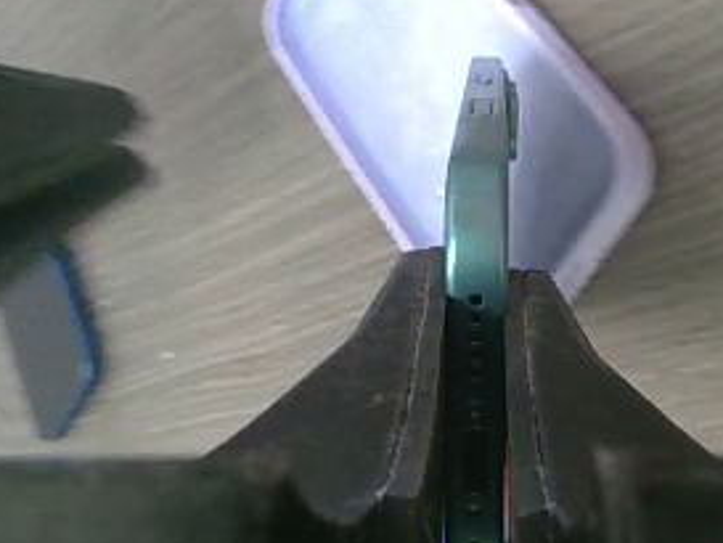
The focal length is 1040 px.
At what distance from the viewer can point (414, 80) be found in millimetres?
301

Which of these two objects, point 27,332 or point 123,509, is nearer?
point 123,509

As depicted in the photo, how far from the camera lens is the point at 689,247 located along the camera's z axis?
234 mm

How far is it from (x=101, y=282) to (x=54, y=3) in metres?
0.14

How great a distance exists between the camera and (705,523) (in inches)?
1.29

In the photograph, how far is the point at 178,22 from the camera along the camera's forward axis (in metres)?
0.41

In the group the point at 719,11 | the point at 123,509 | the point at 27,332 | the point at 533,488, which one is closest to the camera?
the point at 123,509

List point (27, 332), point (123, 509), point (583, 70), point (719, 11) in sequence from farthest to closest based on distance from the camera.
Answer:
point (27, 332)
point (583, 70)
point (719, 11)
point (123, 509)

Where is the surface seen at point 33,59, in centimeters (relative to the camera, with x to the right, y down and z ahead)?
(-15.9, -10.4, 52.1)

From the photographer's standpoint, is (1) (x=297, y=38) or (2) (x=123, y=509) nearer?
(2) (x=123, y=509)

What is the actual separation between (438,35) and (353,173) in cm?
5.7

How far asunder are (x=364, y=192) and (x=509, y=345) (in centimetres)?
21.6

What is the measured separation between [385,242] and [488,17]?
79 millimetres

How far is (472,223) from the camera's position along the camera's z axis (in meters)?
0.12

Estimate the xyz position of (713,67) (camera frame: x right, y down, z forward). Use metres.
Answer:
(0.080, -0.046, 0.225)

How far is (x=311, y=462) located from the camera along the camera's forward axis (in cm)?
8.3

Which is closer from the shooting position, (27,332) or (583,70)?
(583,70)

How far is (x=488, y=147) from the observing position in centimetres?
13.2

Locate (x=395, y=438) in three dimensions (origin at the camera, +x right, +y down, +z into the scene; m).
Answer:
(0.003, 0.014, 0.088)

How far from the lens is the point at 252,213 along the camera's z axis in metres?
0.38

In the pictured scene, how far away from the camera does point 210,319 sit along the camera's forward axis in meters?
0.40

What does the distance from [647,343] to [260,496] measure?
21.5 centimetres

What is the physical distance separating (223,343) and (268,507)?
356mm
